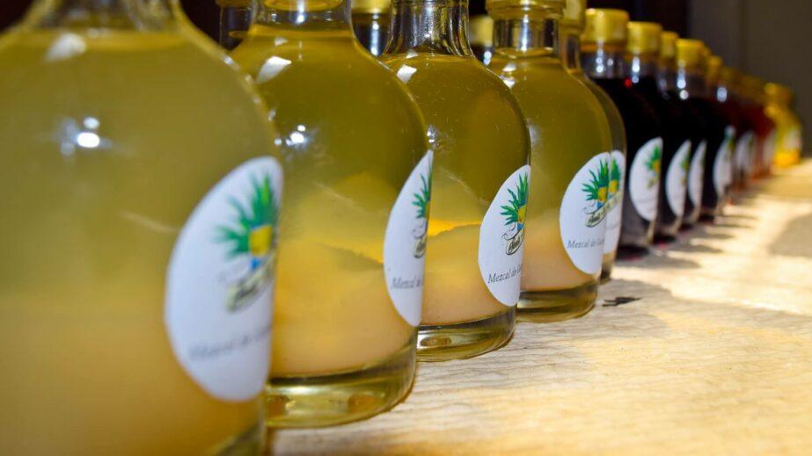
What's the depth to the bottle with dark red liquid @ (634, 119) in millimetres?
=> ~608 millimetres
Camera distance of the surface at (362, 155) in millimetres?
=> ~330 millimetres
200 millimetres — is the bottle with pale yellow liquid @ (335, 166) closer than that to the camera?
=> no
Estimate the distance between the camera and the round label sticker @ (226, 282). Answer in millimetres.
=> ~281 millimetres
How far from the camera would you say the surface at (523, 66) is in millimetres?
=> ~481 millimetres
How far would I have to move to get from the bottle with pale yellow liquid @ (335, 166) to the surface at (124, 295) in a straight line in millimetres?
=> ~75 millimetres
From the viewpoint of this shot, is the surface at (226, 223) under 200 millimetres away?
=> no
